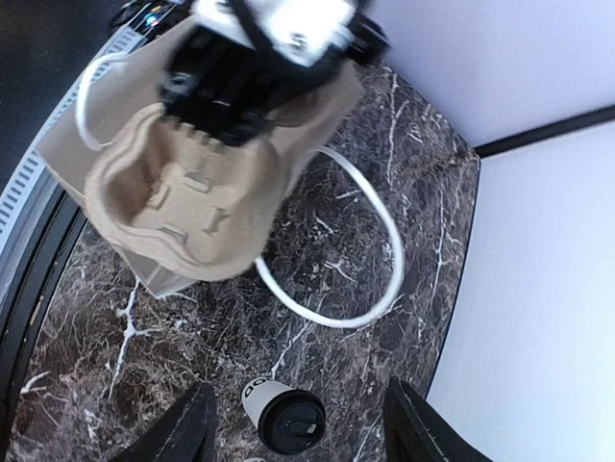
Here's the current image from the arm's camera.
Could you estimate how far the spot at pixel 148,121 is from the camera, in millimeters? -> 175 millimeters
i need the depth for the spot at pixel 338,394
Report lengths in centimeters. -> 51.4 centimeters
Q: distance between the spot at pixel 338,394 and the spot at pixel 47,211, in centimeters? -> 52.4 centimeters
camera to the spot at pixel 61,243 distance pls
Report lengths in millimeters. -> 343 millimeters
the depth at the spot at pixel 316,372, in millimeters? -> 498 millimeters
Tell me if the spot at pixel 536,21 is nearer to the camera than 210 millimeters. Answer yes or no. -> no
